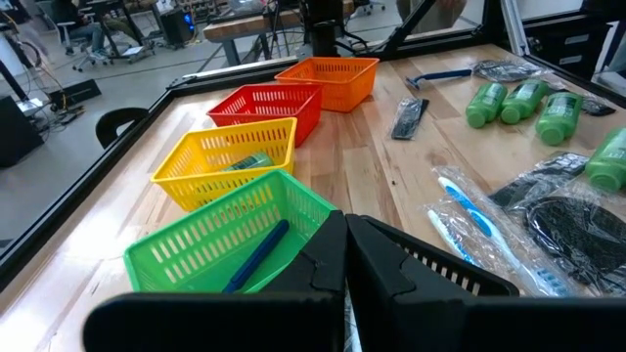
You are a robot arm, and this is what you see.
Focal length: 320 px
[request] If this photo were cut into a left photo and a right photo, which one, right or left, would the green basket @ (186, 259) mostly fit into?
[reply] left
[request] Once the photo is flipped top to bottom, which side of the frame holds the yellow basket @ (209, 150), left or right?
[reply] left
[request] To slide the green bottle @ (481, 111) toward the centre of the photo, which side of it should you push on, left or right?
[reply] right
